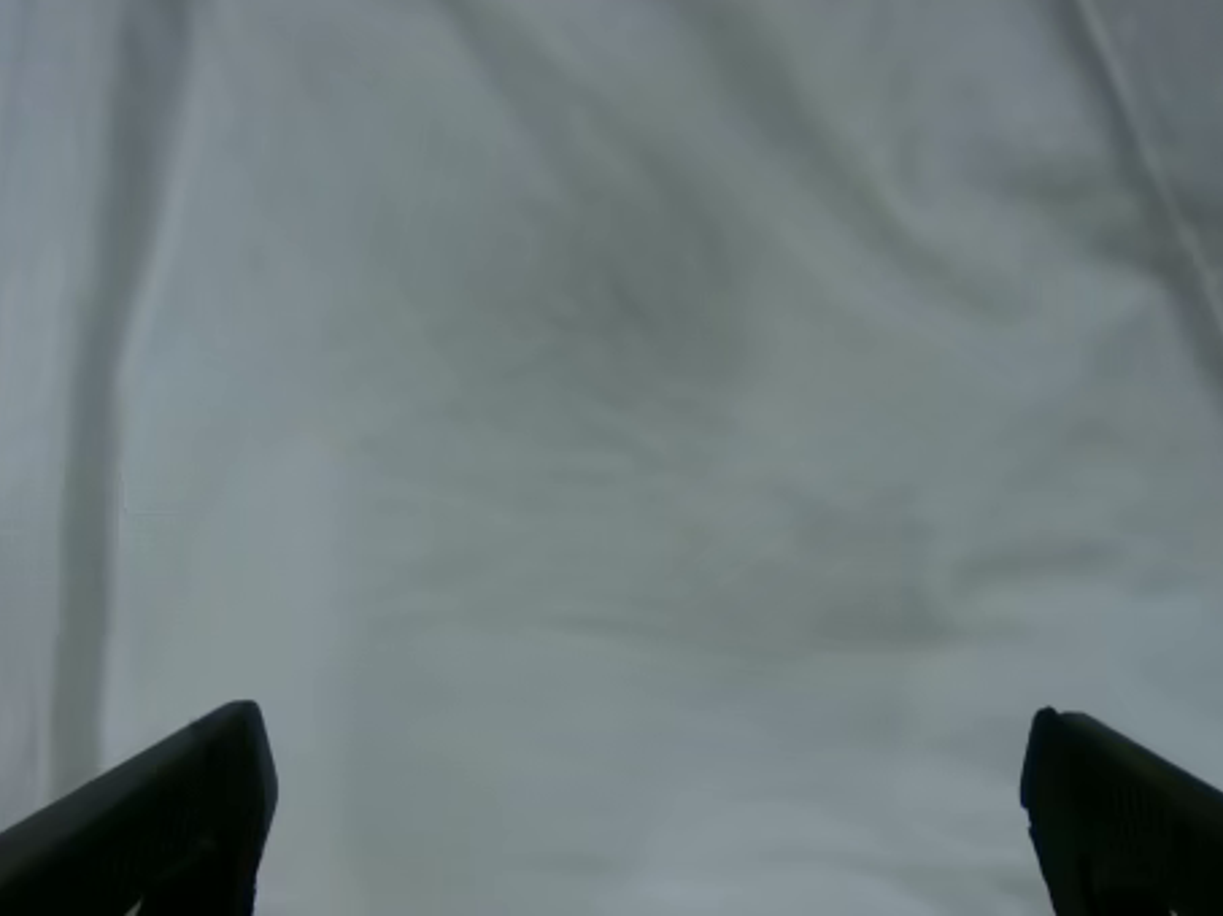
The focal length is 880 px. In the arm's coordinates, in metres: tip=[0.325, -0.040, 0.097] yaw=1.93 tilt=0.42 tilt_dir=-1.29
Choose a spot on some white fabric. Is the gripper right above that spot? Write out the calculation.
White fabric: pixel (635, 366)
Where the gripper would land: (876, 410)
Gap right in the image ≈ -0.057 m
Gap up in the image ≈ 0.001 m
Image right, in the arm's axes = (cos(yaw), sin(yaw)) = (cos(1.93), sin(1.93)) = (-0.352, 0.936)
Image up, in the arm's axes = (-sin(yaw), cos(yaw)) = (-0.936, -0.352)
Move = gap right * image right + gap up * image up = -0.057 * (-0.352, 0.936) + 0.001 * (-0.936, -0.352) = (0.019, -0.054) m
Goal = tip + move = (0.325, -0.040) + (0.019, -0.054) = (0.344, -0.094) m
Distance to move = sqrt(0.019^2 + (-0.054)^2) = 0.057 m
Lined up (within 0.02 m)? 0.057 >= 0.02, so no
